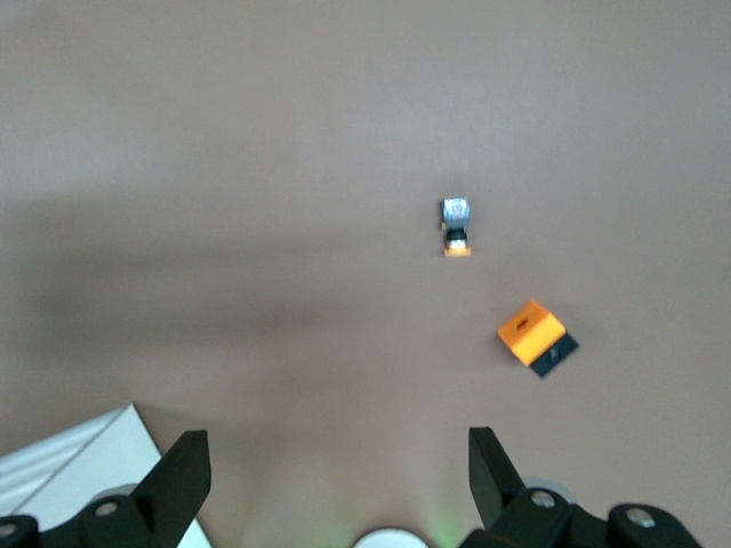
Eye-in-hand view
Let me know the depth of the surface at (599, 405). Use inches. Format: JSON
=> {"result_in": 27.3}
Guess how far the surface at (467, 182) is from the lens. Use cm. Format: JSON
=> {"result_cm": 62.4}
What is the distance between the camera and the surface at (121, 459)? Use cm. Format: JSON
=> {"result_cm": 62.8}
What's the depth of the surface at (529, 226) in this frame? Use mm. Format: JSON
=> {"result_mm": 636}
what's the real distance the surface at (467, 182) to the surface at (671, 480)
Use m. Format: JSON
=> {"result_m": 0.597}
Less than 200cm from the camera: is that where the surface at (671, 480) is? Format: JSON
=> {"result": true}
